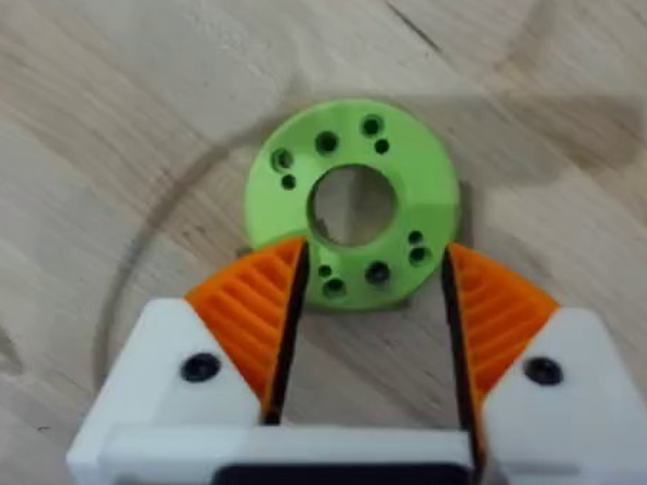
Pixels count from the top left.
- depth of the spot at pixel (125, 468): 112 millimetres
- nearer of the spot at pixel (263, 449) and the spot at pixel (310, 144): the spot at pixel (263, 449)
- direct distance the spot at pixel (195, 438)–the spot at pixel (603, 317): 198 millimetres
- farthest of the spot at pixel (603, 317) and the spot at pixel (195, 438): the spot at pixel (603, 317)
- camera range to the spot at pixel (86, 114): 228 millimetres
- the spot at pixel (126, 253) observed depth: 238 millimetres
